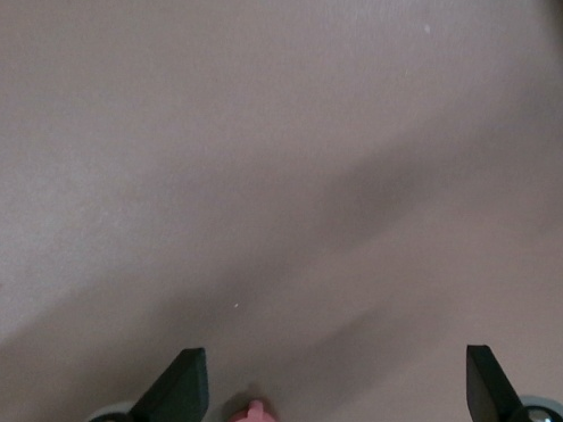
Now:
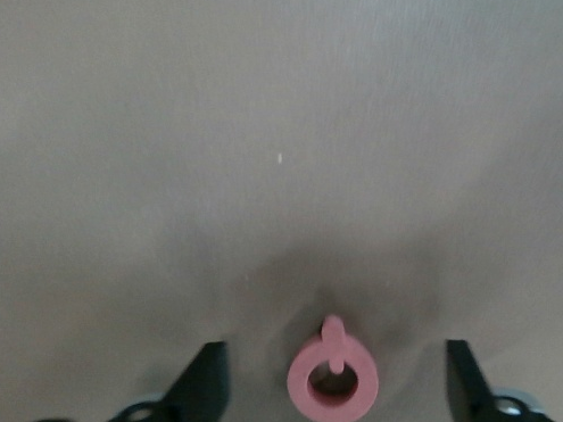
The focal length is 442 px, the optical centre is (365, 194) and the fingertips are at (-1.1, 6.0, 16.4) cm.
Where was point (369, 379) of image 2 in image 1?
out of view
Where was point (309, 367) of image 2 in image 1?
out of view
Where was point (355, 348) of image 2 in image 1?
out of view
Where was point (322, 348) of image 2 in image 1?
[246, 421]
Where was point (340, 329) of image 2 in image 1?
[260, 411]
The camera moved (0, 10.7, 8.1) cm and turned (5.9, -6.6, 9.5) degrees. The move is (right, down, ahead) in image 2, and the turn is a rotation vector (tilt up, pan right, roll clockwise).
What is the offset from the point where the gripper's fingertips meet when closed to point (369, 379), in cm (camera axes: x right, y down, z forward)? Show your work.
Match in image 1: out of view, so can't triangulate
Depth by eye ≈ 15.8 cm
Right of the camera = (x − centre x) × depth ÷ focal length = (369 − 365) × 15.8 ÷ 442 = 0.1 cm
Down from the camera = (y − centre y) × depth ÷ focal length = (379 − 194) × 15.8 ÷ 442 = 6.6 cm
Offset = (right, down, depth) − fingertips = (0.1, 6.6, 15.8) − (-1.1, 6.0, 16.4) = (1.2, 0.6, -0.6) cm
Between the fingers? yes
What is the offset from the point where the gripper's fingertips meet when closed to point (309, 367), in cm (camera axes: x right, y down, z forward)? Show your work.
Match in image 1: out of view, so can't triangulate
Depth by eye ≈ 15.6 cm
Right of the camera = (x − centre x) × depth ÷ focal length = (309 − 365) × 15.6 ÷ 442 = -2.0 cm
Down from the camera = (y − centre y) × depth ÷ focal length = (367 − 194) × 15.6 ÷ 442 = 6.1 cm
Offset = (right, down, depth) − fingertips = (-2.0, 6.1, 15.6) − (-1.1, 6.0, 16.4) = (-0.9, 0.1, -0.8) cm
Between the fingers? yes
